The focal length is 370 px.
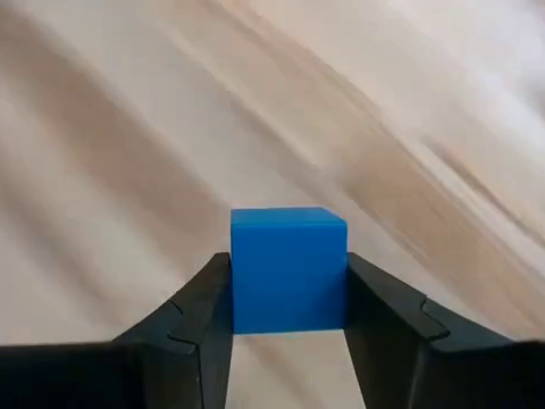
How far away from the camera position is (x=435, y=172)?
7.24 inches

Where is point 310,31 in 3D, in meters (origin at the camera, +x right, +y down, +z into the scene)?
(0.020, -0.092, 0.197)

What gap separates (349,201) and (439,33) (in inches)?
3.93

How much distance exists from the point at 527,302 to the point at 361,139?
4.22 inches

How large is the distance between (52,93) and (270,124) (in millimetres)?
124

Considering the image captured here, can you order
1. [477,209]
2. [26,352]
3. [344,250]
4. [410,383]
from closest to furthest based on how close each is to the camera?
[26,352], [410,383], [344,250], [477,209]

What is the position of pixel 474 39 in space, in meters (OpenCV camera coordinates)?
(0.103, -0.084, 0.192)

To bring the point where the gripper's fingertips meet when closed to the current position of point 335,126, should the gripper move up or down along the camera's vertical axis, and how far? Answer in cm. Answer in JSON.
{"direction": "up", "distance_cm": 5.8}

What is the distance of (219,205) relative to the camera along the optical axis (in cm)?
18.7

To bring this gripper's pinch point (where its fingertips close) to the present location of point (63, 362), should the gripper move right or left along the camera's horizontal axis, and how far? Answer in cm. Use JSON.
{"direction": "left", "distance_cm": 2.5}

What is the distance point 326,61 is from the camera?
0.19 metres

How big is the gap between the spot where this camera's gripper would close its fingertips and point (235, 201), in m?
0.08

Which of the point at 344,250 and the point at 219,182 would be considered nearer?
the point at 344,250

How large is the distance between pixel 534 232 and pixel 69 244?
22.9cm

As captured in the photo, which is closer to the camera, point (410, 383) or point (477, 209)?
point (410, 383)

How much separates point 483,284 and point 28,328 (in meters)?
0.23

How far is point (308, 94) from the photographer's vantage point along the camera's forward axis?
7.58 inches

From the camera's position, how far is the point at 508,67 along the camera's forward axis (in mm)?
189

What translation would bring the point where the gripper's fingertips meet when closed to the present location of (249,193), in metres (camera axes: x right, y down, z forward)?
(-0.017, -0.024, 0.077)

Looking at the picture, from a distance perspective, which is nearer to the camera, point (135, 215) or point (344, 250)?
point (344, 250)

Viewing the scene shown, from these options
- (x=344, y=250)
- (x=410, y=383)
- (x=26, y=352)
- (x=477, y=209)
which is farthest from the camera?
(x=477, y=209)

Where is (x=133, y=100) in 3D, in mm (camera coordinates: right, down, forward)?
(-76, -57, 197)

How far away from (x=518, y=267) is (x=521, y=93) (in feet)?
0.28

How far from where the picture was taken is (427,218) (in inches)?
7.13

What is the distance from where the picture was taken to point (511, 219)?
17.9 cm

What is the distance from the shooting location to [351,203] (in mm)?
184

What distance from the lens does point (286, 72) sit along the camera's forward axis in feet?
0.64
